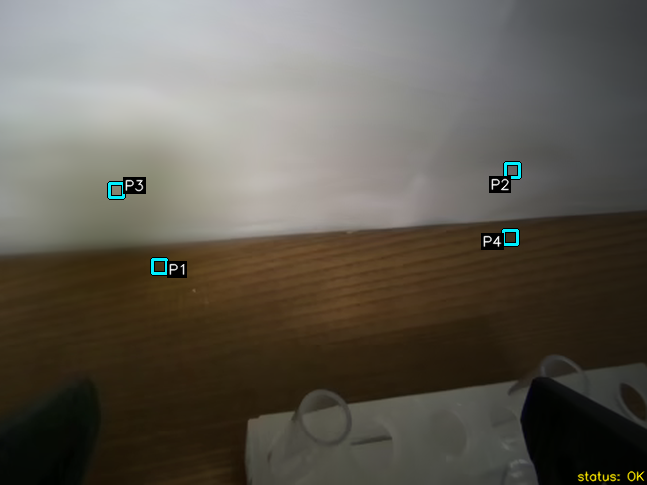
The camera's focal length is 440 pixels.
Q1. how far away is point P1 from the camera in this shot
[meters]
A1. 0.288m.

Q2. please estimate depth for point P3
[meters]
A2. 0.253m.

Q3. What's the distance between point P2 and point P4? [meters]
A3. 0.067m.

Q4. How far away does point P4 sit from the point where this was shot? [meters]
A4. 0.352m.

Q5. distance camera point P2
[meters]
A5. 0.307m.

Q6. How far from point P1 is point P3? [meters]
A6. 0.060m.

